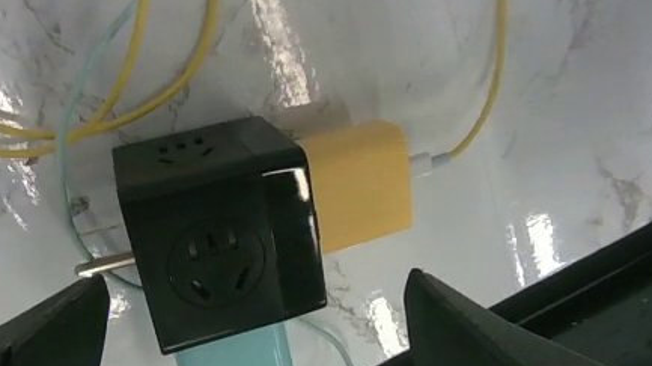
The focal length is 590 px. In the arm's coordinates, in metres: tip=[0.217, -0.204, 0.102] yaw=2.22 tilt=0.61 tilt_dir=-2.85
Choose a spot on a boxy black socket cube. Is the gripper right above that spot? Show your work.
Boxy black socket cube: at (216, 198)
Going straight down, the gripper lands at: (227, 242)
Offset right in the image ~ -0.003 m
Offset up in the image ~ 0.015 m
Image right, in the arm's axes = (cos(yaw), sin(yaw)) = (cos(2.22), sin(2.22)) = (-0.605, 0.797)
Image up, in the arm's axes = (-sin(yaw), cos(yaw)) = (-0.797, -0.605)
Move = offset right * image right + offset up * image up = -0.003 * (-0.605, 0.797) + 0.015 * (-0.797, -0.605) = (-0.010, -0.011) m
Goal = tip + move = (0.217, -0.204) + (-0.010, -0.011) = (0.207, -0.215) m
Length of the move = sqrt((-0.010)**2 + (-0.011)**2) = 0.015 m
Lined up (within 0.02 m)? 0.015 < 0.02, so yes
